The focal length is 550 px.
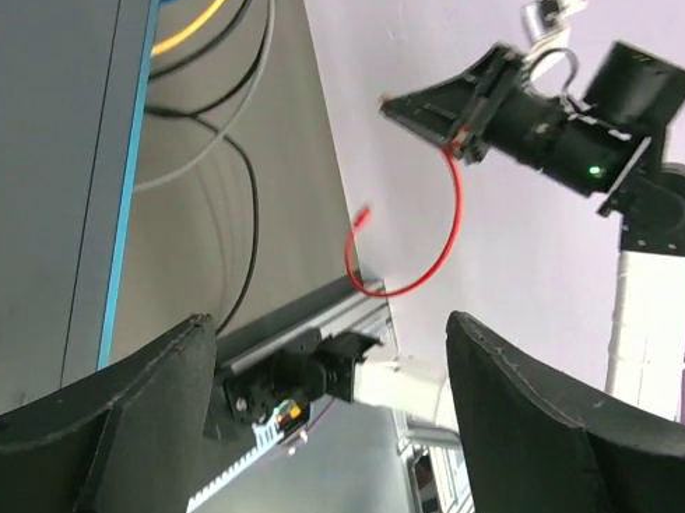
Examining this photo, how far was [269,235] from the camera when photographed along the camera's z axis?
77.0cm

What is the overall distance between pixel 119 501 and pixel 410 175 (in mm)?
864

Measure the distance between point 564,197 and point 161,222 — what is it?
0.556 metres

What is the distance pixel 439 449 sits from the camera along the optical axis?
3.697ft

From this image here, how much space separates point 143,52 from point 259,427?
568 millimetres

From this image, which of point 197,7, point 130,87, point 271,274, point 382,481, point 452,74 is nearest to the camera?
point 130,87

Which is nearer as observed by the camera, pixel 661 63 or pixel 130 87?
pixel 130 87

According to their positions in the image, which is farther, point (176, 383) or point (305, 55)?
point (305, 55)

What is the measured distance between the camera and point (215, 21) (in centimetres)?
70.6

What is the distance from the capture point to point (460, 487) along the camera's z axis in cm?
120.3

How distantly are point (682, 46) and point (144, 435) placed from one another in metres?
0.791

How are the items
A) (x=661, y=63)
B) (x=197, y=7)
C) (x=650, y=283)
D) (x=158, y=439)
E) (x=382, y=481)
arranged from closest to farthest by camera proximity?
(x=158, y=439)
(x=661, y=63)
(x=650, y=283)
(x=197, y=7)
(x=382, y=481)

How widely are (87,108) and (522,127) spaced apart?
0.358m

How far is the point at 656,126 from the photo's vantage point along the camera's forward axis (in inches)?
16.66

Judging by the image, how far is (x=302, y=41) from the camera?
866mm

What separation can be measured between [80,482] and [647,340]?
48.8cm

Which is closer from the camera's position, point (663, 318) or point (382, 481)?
point (663, 318)

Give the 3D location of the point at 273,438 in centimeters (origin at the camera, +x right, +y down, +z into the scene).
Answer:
(-9.4, 24.6, 73.8)

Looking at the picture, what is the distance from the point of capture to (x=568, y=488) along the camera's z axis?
75 mm

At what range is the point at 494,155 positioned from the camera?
828 millimetres

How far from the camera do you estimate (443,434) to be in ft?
3.292

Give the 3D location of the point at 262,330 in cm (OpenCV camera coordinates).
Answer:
(-11.1, 10.2, 74.8)

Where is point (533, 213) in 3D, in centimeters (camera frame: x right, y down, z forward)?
(28.4, -6.5, 82.3)
